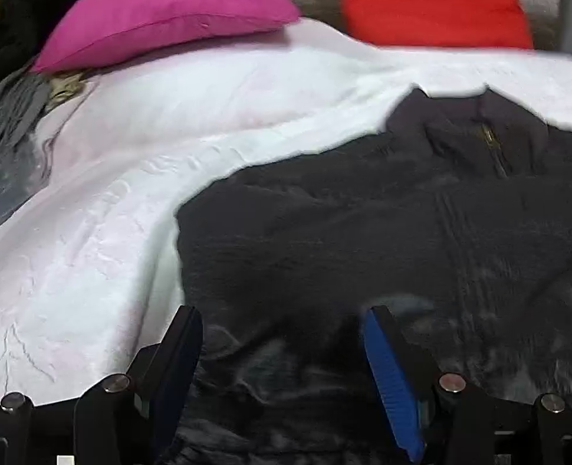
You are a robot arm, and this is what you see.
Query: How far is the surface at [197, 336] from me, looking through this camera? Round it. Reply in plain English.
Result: Its depth is about 11 cm.
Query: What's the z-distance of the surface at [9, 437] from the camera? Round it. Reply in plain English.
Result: Somewhere near 5 cm.
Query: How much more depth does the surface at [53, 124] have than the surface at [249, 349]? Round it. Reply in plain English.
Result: 31 cm, approximately.
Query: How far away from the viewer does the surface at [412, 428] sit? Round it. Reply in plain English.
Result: The depth is 7 cm.
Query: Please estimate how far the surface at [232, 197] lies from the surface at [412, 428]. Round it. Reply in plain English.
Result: It's about 20 cm.
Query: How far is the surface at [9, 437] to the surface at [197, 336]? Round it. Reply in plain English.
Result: About 6 cm.
